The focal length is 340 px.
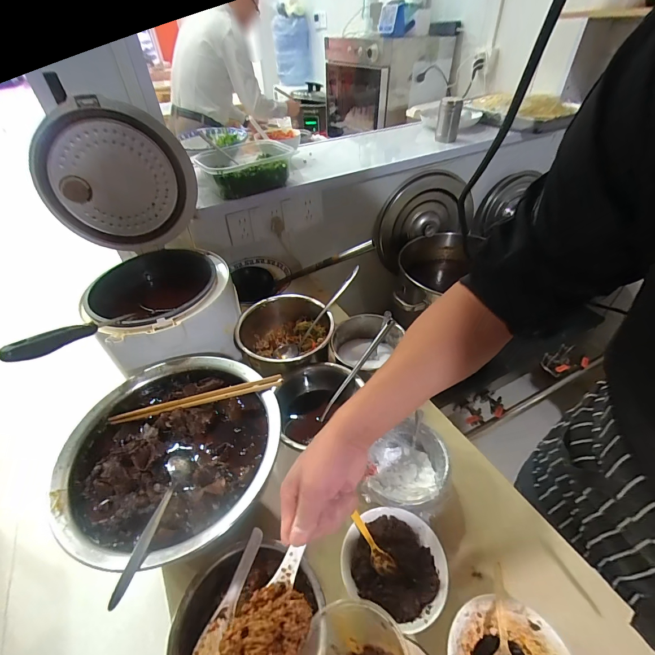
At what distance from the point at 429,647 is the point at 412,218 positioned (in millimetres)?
1055

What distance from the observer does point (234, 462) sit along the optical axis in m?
0.464

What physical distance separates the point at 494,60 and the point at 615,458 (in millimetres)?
1889

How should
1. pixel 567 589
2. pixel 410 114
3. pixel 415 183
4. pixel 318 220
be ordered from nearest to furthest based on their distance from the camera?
pixel 567 589
pixel 318 220
pixel 415 183
pixel 410 114

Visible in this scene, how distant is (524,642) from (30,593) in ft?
4.382

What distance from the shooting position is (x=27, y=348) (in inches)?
16.05

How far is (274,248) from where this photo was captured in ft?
3.035

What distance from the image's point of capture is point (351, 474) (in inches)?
14.36

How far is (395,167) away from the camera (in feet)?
3.077

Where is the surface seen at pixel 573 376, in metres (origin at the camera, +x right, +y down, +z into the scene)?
(0.887, 0.178, 1.217)

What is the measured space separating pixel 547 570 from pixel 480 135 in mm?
1168

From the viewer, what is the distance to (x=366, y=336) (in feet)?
2.472

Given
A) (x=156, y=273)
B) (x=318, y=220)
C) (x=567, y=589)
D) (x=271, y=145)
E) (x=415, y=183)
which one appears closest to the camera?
(x=567, y=589)

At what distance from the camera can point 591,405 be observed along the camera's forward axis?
0.498 m

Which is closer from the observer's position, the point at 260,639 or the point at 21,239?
the point at 260,639

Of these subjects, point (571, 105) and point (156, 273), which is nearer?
point (156, 273)

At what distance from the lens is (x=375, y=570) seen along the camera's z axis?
0.443 metres

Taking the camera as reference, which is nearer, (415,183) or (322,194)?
(322,194)

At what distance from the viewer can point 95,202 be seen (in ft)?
2.043

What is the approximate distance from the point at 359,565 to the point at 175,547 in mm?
232

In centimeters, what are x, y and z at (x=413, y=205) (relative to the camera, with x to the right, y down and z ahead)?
(27.9, -39.7, 110.3)

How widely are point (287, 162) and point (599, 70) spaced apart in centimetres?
128.2

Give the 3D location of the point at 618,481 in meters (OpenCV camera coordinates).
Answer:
(0.331, 0.175, 0.384)
